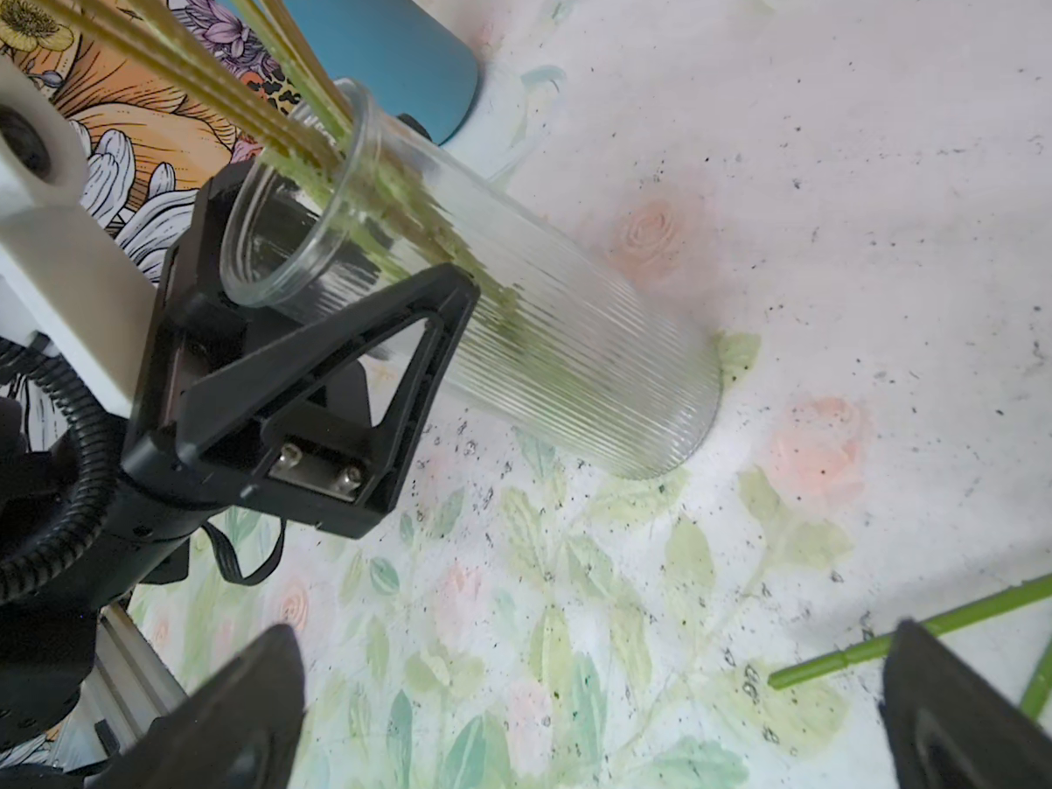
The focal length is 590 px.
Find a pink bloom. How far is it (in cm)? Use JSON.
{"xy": [814, 458], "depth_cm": 25.3}
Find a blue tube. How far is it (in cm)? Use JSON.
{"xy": [372, 36], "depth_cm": 43.2}
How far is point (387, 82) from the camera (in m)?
0.457
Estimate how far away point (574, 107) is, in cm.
42.4
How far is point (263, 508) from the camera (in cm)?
16.2
